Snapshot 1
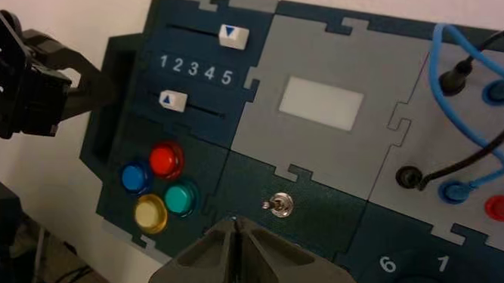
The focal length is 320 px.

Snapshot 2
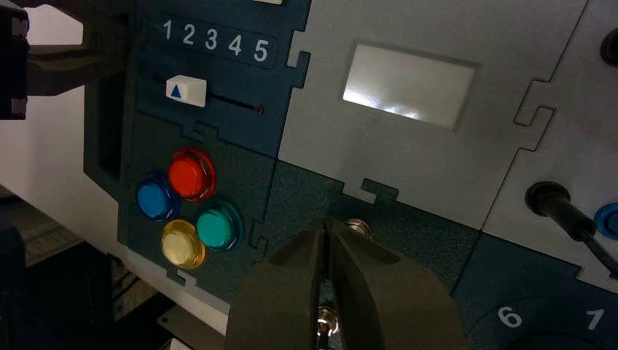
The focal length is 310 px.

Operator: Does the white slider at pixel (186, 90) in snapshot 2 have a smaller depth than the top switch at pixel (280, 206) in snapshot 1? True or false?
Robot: true
